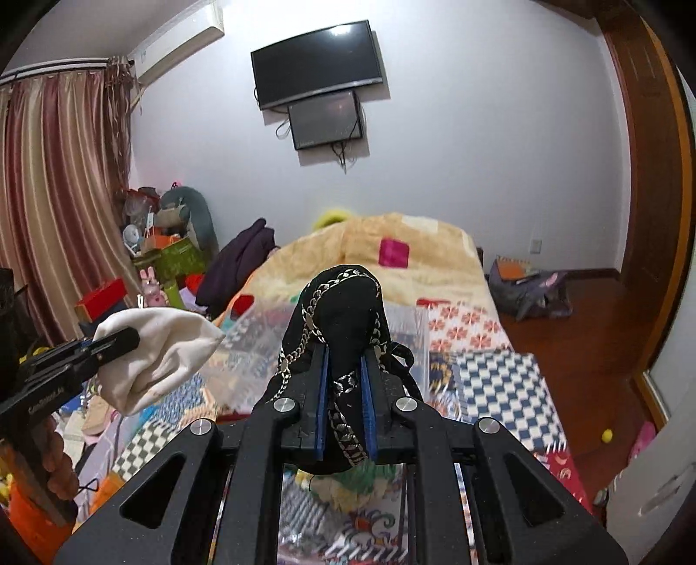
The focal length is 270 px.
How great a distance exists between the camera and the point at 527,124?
41.49 inches

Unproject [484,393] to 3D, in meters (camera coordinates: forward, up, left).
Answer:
(0.283, -0.132, -0.181)

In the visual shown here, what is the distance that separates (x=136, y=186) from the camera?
171.2cm

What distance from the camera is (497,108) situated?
42.04 inches

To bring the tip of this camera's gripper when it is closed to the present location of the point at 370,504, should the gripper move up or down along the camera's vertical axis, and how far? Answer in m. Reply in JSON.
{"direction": "down", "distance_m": 0.158}

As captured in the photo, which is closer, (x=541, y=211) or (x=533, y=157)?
(x=533, y=157)

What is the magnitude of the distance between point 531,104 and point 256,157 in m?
1.746

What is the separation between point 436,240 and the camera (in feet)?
2.486

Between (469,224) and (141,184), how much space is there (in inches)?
100.90

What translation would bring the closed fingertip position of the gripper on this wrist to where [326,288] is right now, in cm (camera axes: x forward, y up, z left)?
(-1.1, 3.6, 0.7)

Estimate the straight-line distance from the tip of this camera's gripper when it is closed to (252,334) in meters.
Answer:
0.296

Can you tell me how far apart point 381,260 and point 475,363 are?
460 millimetres

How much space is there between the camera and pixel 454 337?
0.471 meters

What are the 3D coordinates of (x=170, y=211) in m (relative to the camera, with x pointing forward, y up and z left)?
(1.594, 0.547, 1.214)

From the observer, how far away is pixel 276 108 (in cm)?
133.2

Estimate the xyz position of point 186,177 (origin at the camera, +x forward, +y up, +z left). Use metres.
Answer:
(1.645, 0.820, 1.139)

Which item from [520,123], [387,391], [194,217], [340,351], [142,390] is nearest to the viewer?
[387,391]

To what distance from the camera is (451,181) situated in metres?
1.353

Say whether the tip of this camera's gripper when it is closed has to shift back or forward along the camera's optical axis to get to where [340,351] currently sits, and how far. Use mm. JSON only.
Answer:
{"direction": "back", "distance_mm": 21}

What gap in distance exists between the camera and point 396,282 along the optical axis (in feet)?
2.147

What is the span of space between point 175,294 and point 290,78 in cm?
130.2

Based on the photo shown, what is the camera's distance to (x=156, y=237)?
1404 millimetres

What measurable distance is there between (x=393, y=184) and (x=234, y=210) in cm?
107.4

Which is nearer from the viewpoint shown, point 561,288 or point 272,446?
point 272,446

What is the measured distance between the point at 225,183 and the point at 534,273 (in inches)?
77.49

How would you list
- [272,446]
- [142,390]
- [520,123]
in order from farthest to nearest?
1. [520,123]
2. [142,390]
3. [272,446]
